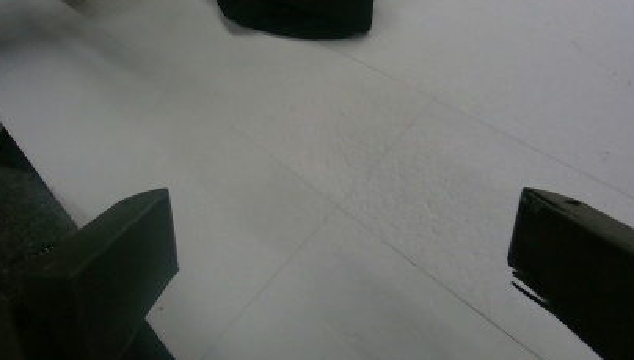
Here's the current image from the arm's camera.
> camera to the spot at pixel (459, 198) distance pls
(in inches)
7.1 in
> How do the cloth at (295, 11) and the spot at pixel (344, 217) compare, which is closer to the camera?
the spot at pixel (344, 217)
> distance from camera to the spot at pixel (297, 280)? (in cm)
17.1 cm
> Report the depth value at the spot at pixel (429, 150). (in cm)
19.5 cm
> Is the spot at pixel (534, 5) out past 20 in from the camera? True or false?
false
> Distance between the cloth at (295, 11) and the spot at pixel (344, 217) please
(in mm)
161 mm
